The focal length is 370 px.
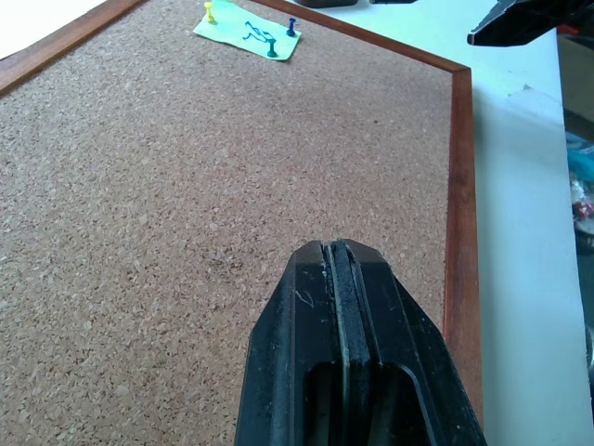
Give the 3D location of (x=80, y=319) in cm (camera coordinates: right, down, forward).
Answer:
(-8.3, 3.6, 13.9)

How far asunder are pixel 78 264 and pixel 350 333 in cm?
13.5

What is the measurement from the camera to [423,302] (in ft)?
0.560

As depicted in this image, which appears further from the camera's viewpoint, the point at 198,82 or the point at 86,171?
the point at 198,82

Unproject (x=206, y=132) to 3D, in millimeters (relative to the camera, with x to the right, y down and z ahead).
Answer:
(-54, -55, 217)

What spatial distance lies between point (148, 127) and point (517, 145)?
0.258 m

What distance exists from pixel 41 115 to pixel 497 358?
26.5cm

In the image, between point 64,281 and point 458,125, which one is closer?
point 64,281

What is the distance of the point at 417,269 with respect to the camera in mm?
181

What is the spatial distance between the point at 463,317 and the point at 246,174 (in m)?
0.131

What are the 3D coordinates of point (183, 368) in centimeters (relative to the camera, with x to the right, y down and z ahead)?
(-4.2, 5.4, 13.6)

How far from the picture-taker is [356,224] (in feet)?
0.643

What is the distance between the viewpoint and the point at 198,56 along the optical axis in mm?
261

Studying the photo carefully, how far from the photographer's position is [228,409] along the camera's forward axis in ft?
0.425

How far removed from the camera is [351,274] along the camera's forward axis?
0.246ft

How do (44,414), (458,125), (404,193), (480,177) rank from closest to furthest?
(44,414) < (404,193) < (480,177) < (458,125)

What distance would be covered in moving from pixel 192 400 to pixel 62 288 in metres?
0.069

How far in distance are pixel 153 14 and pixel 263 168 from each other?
0.586 feet

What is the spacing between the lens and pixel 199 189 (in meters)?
0.190

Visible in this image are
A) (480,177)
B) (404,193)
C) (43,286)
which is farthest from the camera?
(480,177)

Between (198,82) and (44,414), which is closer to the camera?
(44,414)

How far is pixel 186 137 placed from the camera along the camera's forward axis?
0.211m

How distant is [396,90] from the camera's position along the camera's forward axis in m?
0.283
